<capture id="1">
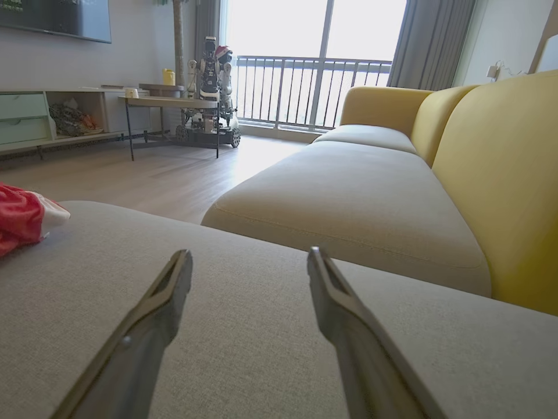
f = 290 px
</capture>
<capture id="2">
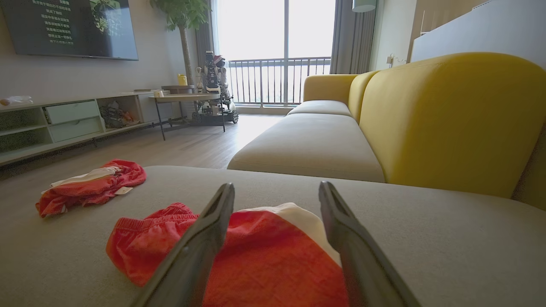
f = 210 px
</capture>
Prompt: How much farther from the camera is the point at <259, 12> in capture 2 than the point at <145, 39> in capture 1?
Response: 0.68 m

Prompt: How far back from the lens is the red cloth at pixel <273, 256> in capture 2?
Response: 0.24 m

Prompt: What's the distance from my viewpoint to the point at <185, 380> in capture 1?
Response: 0.18 m

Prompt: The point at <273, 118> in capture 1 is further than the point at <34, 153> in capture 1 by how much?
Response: 2.00 m

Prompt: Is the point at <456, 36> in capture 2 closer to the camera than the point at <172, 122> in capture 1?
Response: Yes

